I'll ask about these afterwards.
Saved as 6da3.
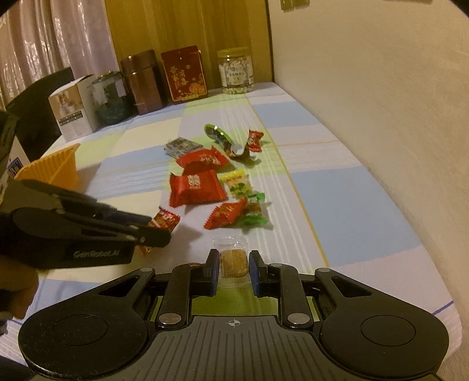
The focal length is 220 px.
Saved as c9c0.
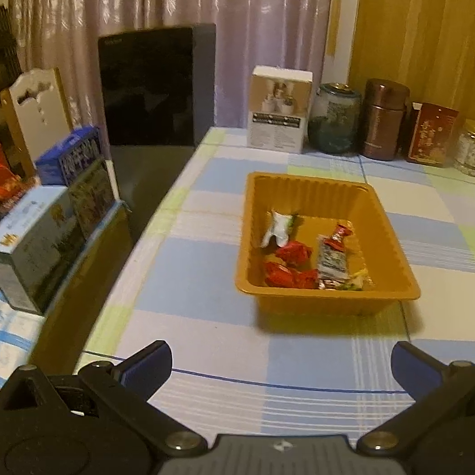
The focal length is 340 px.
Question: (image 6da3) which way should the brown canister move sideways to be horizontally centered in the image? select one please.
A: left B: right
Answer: B

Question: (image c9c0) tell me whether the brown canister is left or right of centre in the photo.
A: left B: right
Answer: B

